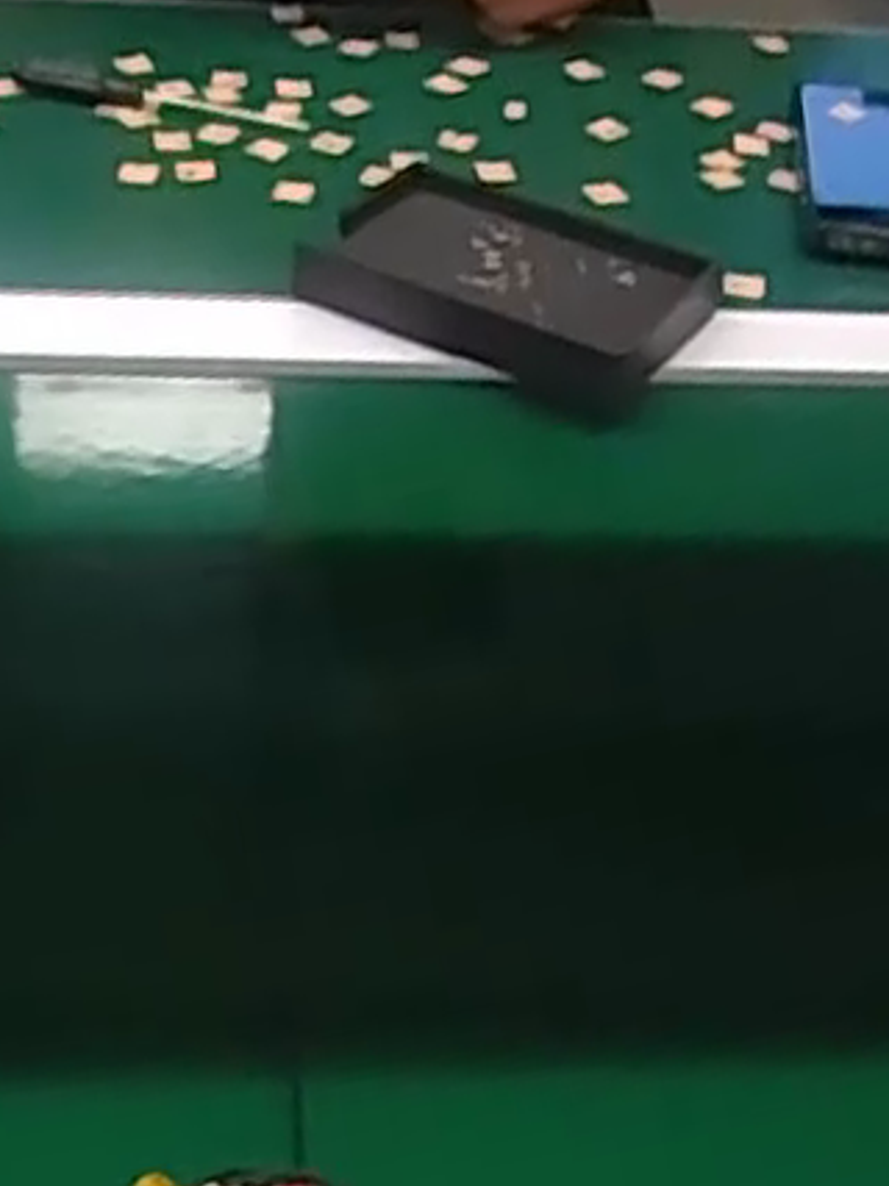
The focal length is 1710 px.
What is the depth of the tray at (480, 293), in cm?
64.6
